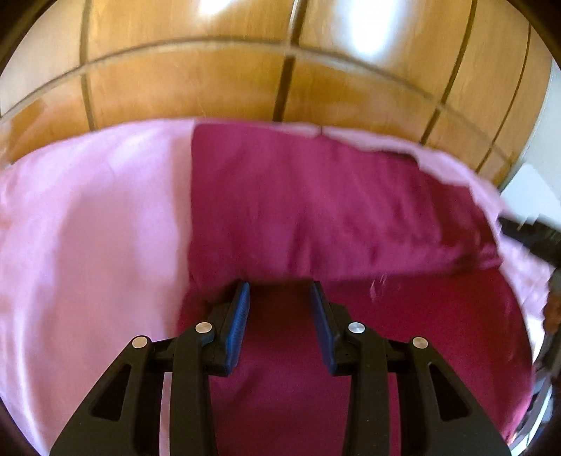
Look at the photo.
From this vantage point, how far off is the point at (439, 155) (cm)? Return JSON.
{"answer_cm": 42}
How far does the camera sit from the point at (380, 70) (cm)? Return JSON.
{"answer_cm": 28}
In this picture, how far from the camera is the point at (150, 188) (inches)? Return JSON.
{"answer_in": 7}
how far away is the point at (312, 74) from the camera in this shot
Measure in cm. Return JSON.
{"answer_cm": 29}
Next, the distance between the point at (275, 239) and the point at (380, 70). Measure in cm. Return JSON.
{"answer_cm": 39}
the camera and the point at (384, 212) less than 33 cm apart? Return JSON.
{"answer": true}
